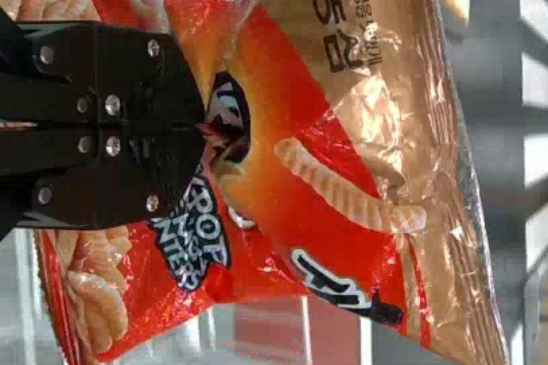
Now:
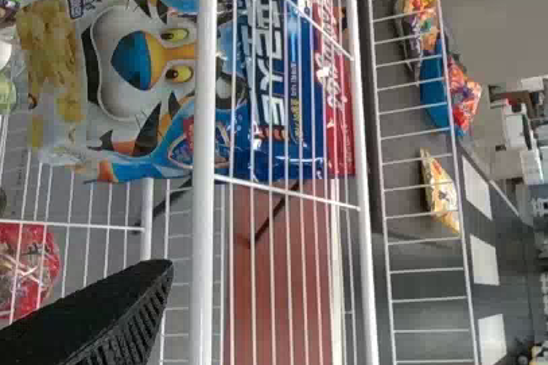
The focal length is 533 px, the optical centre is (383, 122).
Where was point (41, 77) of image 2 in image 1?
out of view
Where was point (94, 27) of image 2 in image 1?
out of view
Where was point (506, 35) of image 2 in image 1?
out of view
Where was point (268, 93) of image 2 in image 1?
out of view
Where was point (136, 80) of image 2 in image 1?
out of view
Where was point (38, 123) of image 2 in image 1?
out of view
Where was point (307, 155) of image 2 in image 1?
out of view
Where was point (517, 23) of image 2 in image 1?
out of view
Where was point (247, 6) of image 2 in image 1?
out of view
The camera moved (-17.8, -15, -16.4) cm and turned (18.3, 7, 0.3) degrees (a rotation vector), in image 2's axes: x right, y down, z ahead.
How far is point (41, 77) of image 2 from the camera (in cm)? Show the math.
Match in image 1: out of view, so can't triangulate
Depth by eye ≈ 49.2 cm
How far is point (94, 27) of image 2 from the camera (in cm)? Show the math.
Match in image 1: out of view, so can't triangulate
Depth by eye ≈ 48.7 cm
